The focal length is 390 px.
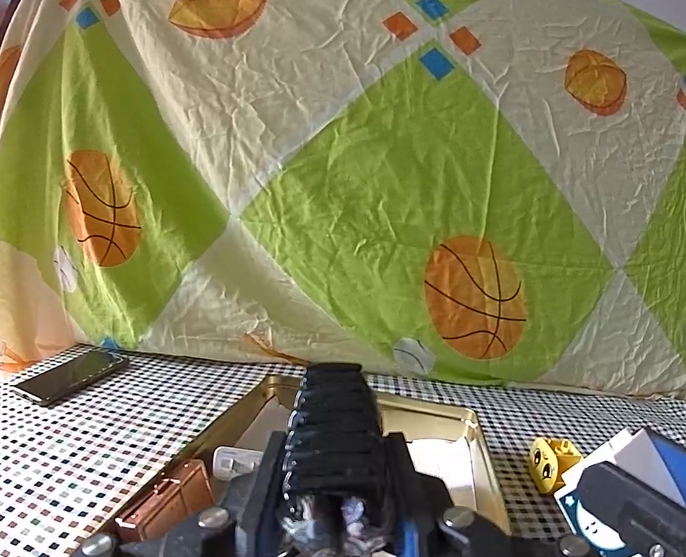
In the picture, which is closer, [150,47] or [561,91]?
[150,47]

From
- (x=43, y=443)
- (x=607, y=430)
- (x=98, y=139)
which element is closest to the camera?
(x=43, y=443)

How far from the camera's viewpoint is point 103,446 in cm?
26.6

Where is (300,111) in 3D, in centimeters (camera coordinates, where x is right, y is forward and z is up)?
(-5.0, 45.4, 21.0)

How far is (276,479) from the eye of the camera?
88 mm

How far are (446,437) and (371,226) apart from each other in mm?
262

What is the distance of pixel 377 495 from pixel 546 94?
57.9 cm

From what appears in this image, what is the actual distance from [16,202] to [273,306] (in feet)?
1.46

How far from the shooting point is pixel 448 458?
0.31 m

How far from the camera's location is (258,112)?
451 millimetres

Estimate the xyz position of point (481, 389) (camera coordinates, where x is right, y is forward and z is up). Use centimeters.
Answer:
(20.1, 51.8, -15.4)

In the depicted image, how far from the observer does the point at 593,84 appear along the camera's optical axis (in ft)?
1.53

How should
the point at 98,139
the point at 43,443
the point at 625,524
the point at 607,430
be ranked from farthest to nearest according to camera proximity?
the point at 98,139
the point at 607,430
the point at 43,443
the point at 625,524

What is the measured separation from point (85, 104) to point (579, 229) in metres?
0.72

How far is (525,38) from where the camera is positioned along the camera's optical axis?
45.6cm

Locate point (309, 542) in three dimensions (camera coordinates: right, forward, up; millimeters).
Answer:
(-7, 71, -57)

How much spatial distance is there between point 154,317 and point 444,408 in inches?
15.02

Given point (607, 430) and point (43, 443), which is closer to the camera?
point (43, 443)

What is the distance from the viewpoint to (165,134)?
46.5 centimetres

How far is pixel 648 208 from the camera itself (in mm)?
485

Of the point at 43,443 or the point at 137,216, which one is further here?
the point at 137,216

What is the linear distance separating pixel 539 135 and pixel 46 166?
70.7 cm

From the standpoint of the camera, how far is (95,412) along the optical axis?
0.32m
